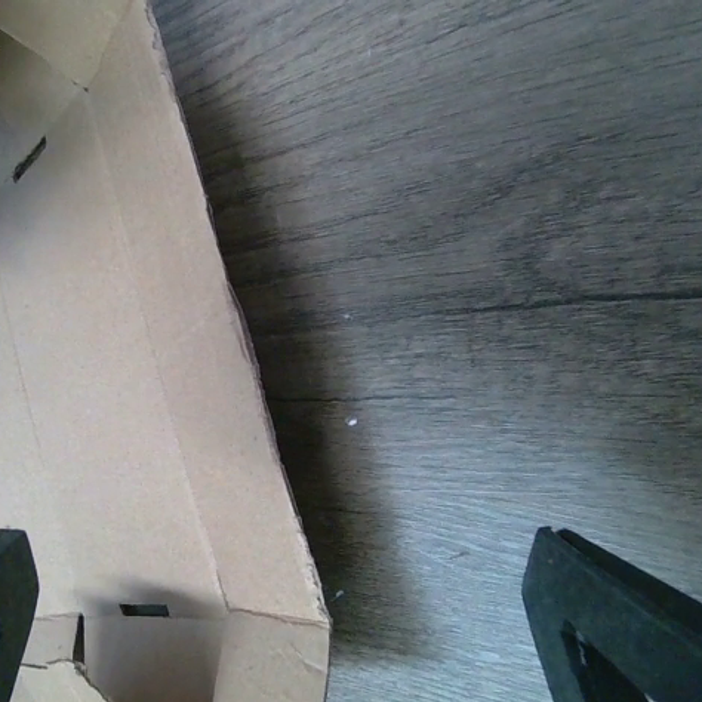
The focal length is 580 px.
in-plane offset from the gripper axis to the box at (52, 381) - left by 0.088 m, down by 0.032 m
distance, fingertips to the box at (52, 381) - 0.157 m
